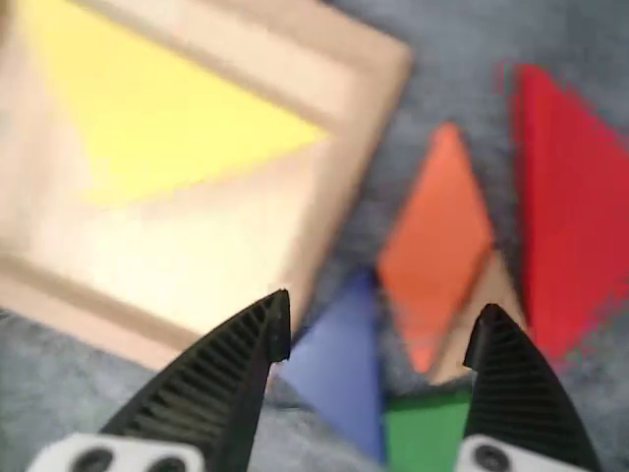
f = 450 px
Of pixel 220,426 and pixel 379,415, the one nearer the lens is pixel 220,426.
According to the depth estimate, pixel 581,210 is 13.5 cm from the camera.
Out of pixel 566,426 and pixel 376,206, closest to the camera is pixel 566,426.
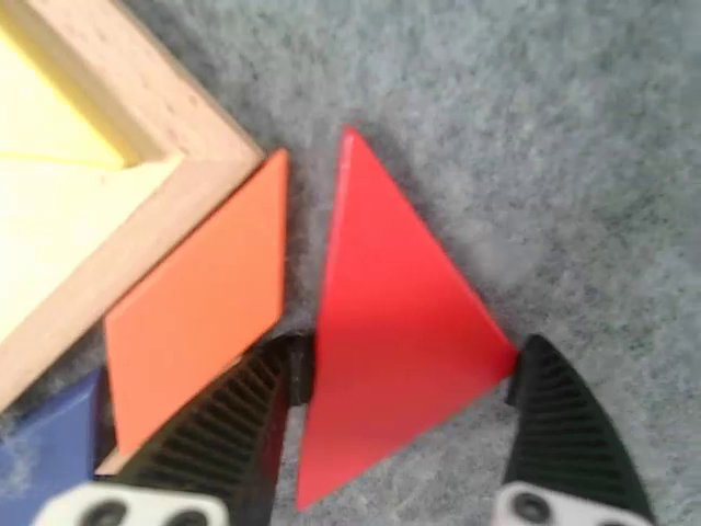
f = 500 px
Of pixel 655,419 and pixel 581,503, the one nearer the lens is pixel 581,503.
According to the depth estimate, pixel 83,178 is 9.2 cm from the camera.
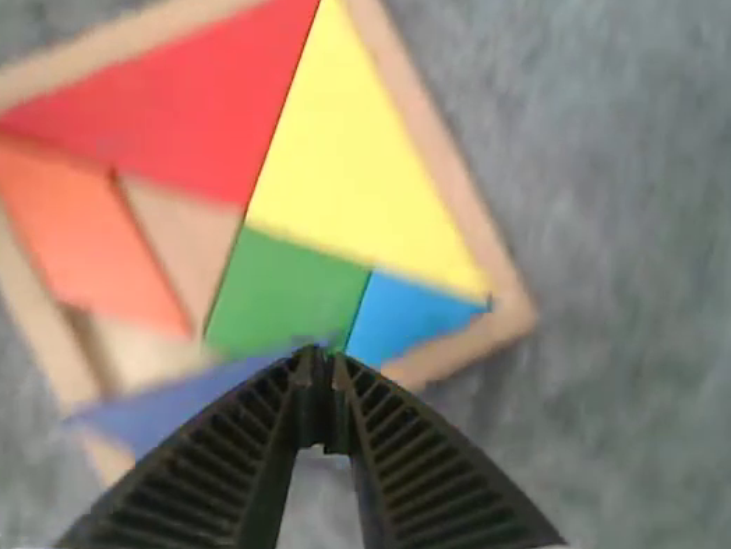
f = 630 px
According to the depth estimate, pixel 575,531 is 18.6 cm from the camera.
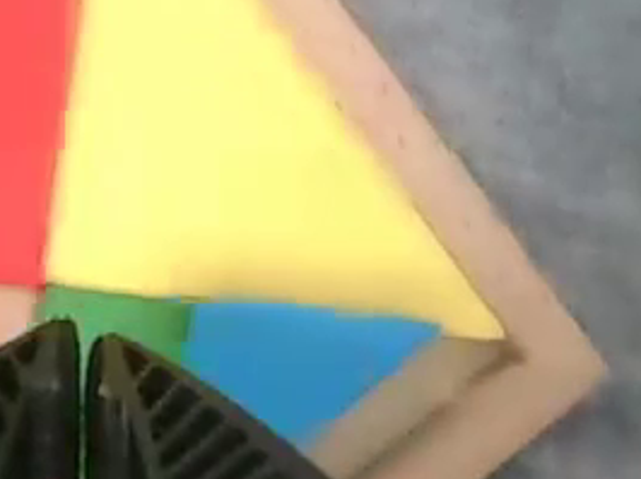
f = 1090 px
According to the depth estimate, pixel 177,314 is 15.8 cm from the camera.
